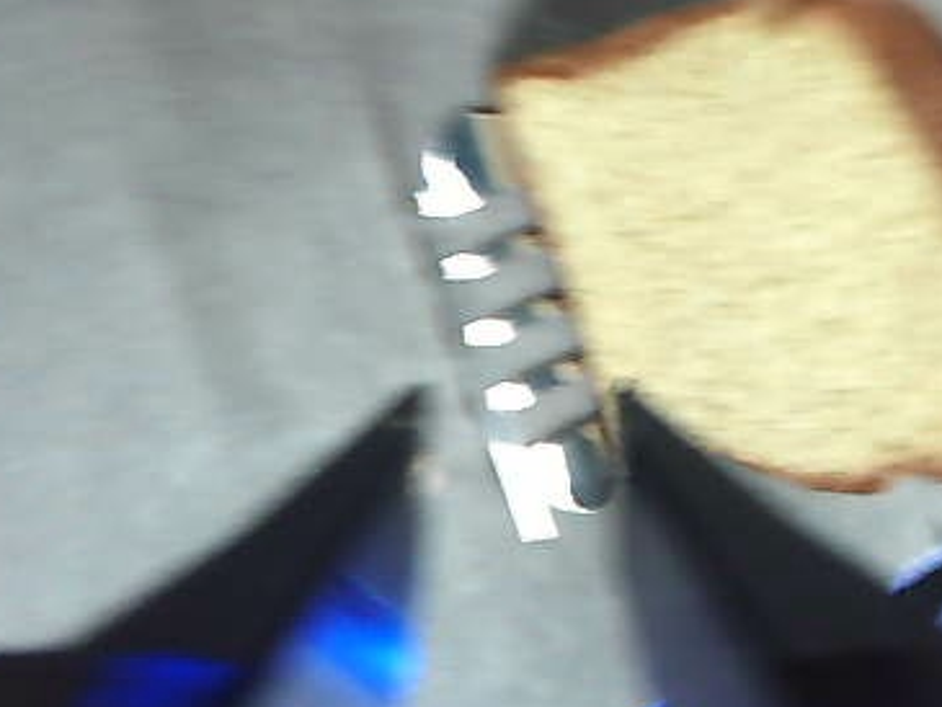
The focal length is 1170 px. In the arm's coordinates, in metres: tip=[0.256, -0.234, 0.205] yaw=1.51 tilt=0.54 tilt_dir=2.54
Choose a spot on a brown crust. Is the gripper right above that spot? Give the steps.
Brown crust: pixel (922, 65)
Going straight down, the gripper lands at: (308, 366)
Offset right in the image ≈ 0.145 m
Offset up in the image ≈ 0.075 m
Image right, in the arm's axes = (cos(yaw), sin(yaw)) = (cos(1.51), sin(1.51)) = (0.061, 0.998)
Image up, in the arm's axes = (-sin(yaw), cos(yaw)) = (-0.998, 0.061)
Move = offset right * image right + offset up * image up = 0.145 * (0.061, 0.998) + 0.075 * (-0.998, 0.061) = (-0.066, 0.149) m
Goal = tip + move = (0.256, -0.234) + (-0.066, 0.149) = (0.190, -0.085) m
Distance to move = sqrt((-0.066)^2 + 0.149^2) = 0.163 m
Lined up (within 0.02 m)? 0.163 >= 0.02, so no
